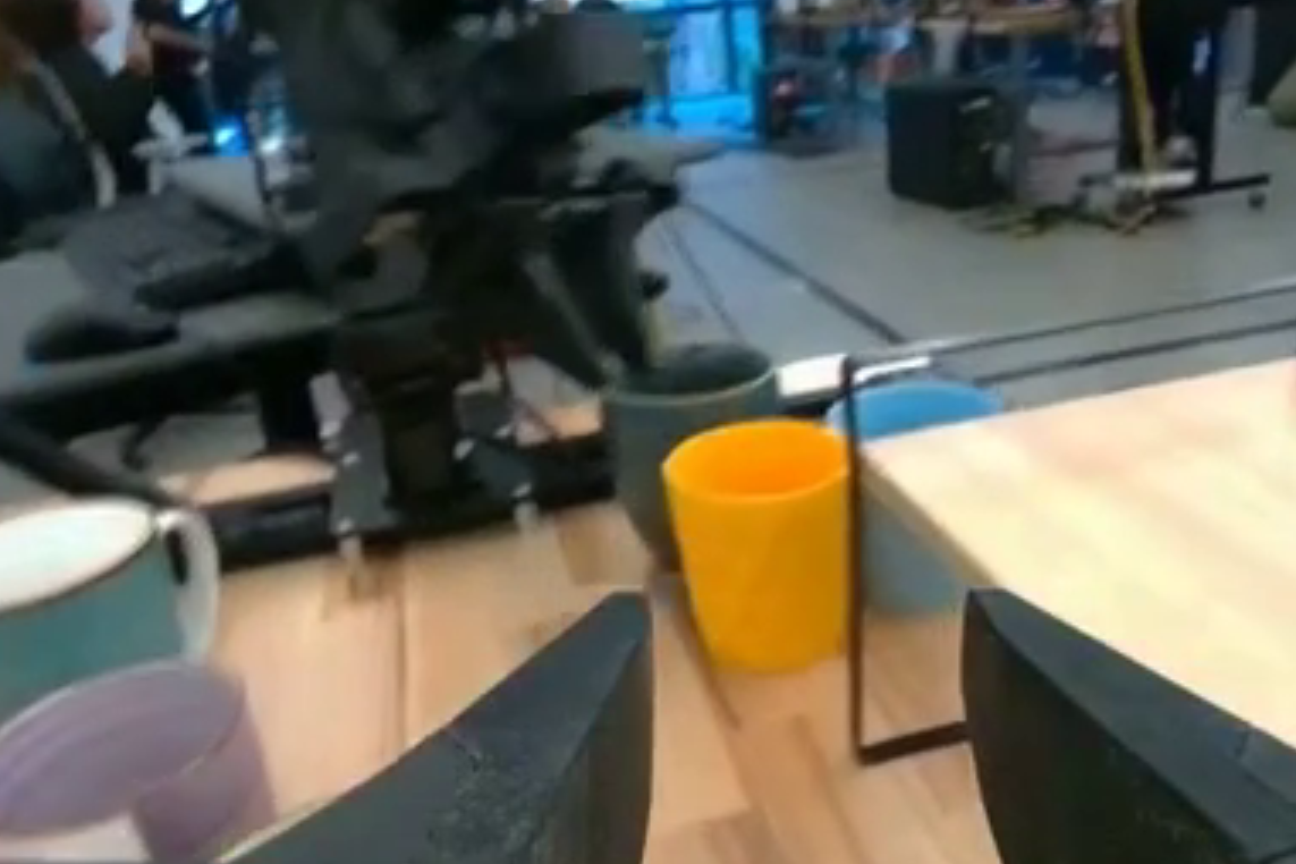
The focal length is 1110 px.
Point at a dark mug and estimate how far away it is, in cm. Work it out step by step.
Location: (705, 386)
Opposite edges: (623, 508), (731, 343)
Size in pixels = √((731 - 623)² + (508 - 343)²) = 197 px
Actual size ≈ 11.0 cm
Distance from the camera = focal length · actual size / size in pixels = 1110 · 11.0 / 197 = 62.0 cm
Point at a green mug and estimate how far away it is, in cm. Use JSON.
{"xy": [49, 603], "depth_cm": 41.6}
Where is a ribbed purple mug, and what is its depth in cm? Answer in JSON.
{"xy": [130, 746], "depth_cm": 38.6}
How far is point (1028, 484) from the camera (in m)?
0.371
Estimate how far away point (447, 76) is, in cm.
44.4
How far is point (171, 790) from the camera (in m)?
0.330
